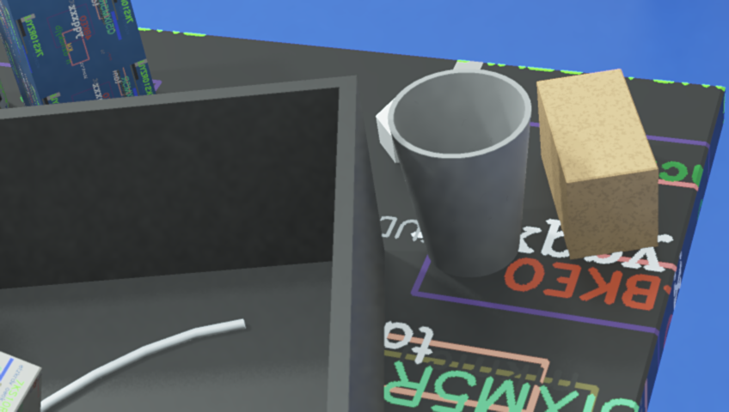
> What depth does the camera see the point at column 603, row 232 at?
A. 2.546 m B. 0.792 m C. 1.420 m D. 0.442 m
B. 0.792 m
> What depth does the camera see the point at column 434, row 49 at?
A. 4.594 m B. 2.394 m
B. 2.394 m
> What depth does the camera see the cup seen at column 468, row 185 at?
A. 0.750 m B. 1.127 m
A. 0.750 m
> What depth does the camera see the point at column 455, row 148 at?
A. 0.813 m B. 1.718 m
A. 0.813 m
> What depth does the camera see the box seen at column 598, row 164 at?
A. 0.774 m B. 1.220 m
A. 0.774 m
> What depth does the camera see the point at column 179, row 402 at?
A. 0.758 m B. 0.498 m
A. 0.758 m
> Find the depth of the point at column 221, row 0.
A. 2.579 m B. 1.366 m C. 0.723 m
A. 2.579 m
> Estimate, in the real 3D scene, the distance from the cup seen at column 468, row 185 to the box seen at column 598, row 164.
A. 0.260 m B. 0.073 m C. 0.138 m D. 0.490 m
B. 0.073 m
